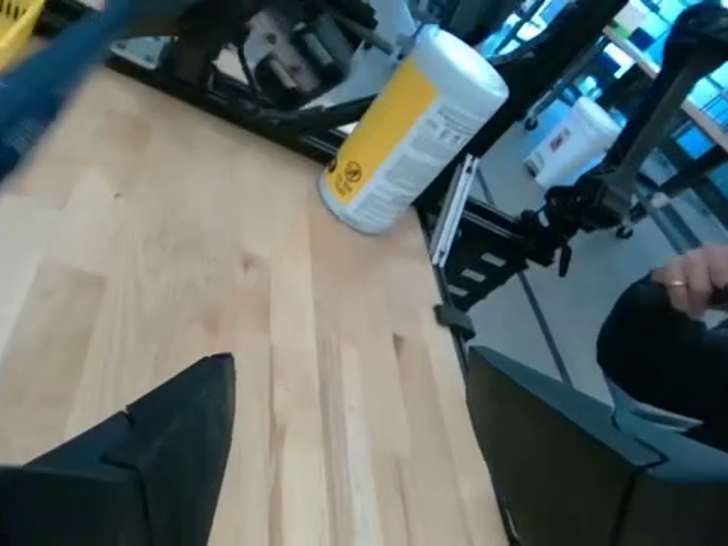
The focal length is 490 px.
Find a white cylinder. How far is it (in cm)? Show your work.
Location: (404, 129)
Edge pixels: (340, 218), (473, 51)
Apparent size = sqrt((473 - 340)^2 + (218 - 51)^2) = 213 px
True size: about 22.2 cm
Depth = focal length * true size / apparent size = 490 * 22.2 / 213 = 51.1 cm
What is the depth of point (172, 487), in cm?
6.9
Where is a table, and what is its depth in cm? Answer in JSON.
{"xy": [117, 304], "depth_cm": 36.7}
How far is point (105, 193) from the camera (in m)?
0.426
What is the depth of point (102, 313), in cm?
35.5
